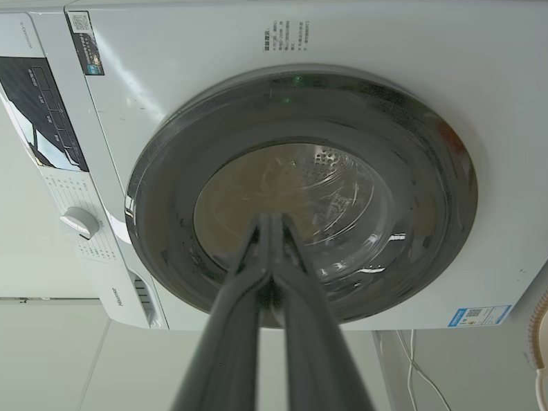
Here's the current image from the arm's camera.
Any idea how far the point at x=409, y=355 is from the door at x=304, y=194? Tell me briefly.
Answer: They're about 1.06 meters apart.
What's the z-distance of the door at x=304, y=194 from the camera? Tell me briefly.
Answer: Looks like 0.55 meters.
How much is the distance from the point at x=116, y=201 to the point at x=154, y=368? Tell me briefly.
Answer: It comes to 1.00 meters.
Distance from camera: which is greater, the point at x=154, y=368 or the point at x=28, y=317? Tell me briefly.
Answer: The point at x=28, y=317 is the more distant one.
